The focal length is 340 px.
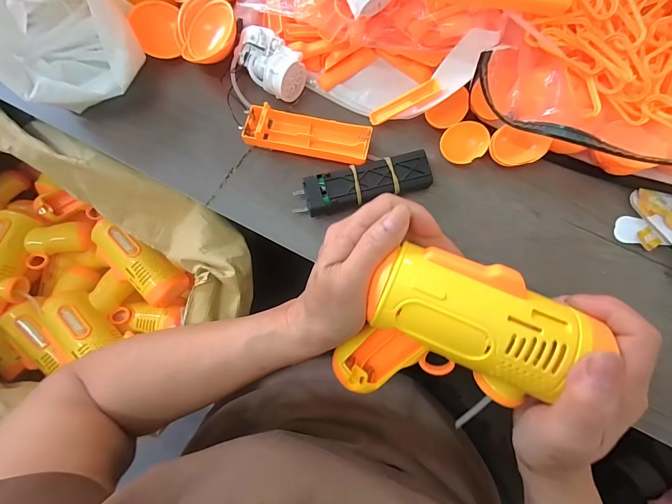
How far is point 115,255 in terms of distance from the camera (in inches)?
17.40

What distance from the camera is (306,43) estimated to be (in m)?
0.302

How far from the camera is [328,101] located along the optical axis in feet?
1.048

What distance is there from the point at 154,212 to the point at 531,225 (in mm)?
380

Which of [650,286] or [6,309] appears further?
[6,309]

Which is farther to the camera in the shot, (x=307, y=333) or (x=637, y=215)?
(x=637, y=215)

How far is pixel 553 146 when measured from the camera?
297 millimetres

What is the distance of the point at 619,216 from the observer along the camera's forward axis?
290 millimetres

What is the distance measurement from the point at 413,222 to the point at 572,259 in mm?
173

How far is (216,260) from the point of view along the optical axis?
331mm

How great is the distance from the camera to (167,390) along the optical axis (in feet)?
0.763

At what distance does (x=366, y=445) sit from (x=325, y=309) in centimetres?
13.7

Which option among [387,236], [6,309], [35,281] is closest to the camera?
[387,236]

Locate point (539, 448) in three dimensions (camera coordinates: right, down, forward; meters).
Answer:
(0.116, 0.112, 0.192)

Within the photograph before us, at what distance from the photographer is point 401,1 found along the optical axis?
278mm

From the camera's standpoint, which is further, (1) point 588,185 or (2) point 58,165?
(2) point 58,165

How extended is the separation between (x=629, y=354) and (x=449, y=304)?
0.321 feet

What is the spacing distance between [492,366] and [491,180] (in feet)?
0.573

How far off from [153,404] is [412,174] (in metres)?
0.263

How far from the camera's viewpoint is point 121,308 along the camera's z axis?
45.8cm

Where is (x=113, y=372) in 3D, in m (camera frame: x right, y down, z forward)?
(-0.157, 0.085, 0.237)

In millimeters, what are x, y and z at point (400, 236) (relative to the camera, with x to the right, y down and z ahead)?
(39, -9, 199)

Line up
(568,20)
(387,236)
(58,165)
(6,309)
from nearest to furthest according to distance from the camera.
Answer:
(387,236) → (568,20) → (58,165) → (6,309)
